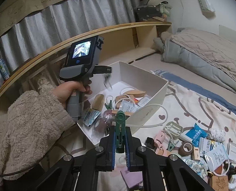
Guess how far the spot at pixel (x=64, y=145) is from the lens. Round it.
Roughly 30cm.
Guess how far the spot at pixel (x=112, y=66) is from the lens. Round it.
Roughly 47cm.
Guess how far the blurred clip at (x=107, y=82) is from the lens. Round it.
Roughly 49cm.
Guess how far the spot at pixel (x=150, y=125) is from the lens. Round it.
Roughly 34cm.
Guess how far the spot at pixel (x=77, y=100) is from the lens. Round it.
Roughly 23cm.
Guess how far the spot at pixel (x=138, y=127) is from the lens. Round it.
Roughly 32cm.
